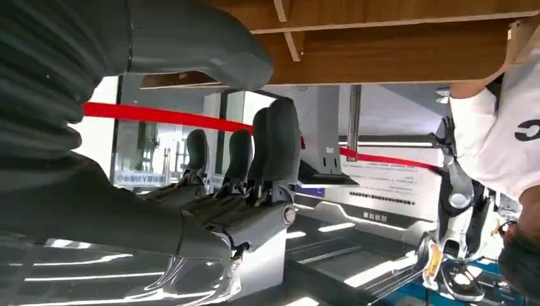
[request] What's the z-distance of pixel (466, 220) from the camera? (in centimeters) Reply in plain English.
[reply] The depth of pixel (466, 220) is 153.6 cm.
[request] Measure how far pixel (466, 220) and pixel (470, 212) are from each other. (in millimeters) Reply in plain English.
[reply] The straight-line distance between pixel (466, 220) and pixel (470, 212) is 49 mm.
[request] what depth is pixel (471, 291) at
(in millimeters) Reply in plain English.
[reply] Looking through the camera, pixel (471, 291) is about 1690 mm away.
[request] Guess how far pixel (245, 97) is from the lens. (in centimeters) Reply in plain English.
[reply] The estimated depth of pixel (245, 97) from the camera is 341.4 cm.
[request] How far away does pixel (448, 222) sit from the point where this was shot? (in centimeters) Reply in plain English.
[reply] Relative to the camera, pixel (448, 222) sits at a depth of 157.6 cm.
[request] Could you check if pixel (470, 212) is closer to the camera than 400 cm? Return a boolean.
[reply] True
